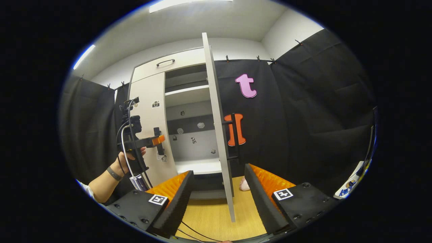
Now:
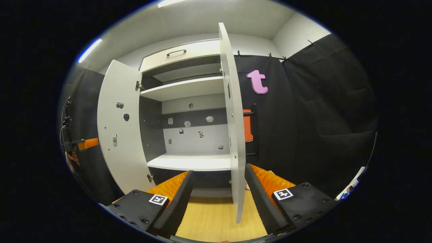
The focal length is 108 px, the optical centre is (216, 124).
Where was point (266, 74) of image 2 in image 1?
[254, 77]
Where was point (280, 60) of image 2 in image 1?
[269, 63]
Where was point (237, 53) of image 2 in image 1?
[226, 58]
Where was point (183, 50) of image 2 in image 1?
[172, 60]
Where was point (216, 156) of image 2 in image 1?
[209, 160]
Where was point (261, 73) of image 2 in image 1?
[249, 77]
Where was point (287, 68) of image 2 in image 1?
[275, 69]
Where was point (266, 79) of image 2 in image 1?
[254, 82]
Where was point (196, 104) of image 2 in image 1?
[187, 111]
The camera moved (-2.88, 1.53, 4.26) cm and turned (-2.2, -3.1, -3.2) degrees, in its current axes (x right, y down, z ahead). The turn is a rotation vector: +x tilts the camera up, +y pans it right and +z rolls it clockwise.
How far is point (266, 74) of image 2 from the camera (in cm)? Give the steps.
Match in image 1: (254, 77)
Lens distortion: too large to triangulate
Depth ≈ 108.9 cm
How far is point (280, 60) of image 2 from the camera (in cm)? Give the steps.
Match in image 1: (269, 63)
Lens distortion: too large to triangulate
Depth ≈ 108.2 cm
